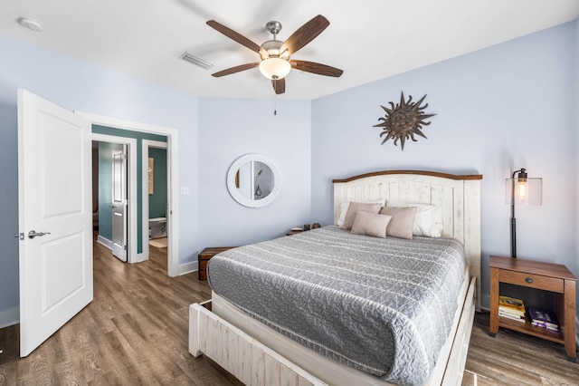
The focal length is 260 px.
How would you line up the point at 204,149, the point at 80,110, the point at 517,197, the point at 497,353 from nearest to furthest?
the point at 497,353
the point at 517,197
the point at 80,110
the point at 204,149

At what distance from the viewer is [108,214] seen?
5.16m

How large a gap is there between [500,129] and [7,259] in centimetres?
486

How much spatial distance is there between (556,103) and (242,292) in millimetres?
3117

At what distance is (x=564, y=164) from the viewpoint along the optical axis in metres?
2.29

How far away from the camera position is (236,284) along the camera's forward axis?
1766 millimetres

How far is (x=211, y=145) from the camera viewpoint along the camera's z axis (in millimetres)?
3932

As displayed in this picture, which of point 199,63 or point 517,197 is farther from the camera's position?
point 199,63

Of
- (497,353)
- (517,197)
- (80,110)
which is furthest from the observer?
(80,110)

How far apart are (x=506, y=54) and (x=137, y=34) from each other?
11.5 ft

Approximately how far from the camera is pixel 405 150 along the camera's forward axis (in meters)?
3.22

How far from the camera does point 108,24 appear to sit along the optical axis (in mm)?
2186

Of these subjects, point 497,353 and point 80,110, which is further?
point 80,110

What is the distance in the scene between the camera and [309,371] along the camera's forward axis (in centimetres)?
140

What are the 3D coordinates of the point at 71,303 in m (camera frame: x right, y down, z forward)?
(-2.07, 1.05, 2.47)

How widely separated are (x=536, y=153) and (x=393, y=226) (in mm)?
1430

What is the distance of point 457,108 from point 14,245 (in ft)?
15.2

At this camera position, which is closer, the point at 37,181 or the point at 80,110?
the point at 37,181

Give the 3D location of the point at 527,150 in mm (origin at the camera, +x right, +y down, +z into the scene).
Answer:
(2239, -395, 2443)

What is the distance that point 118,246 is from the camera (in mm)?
4531

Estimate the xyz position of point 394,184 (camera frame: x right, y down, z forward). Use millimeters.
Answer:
(1301, -106, 3211)

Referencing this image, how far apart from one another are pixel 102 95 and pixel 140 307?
7.76 feet

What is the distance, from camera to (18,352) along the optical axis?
6.52 feet
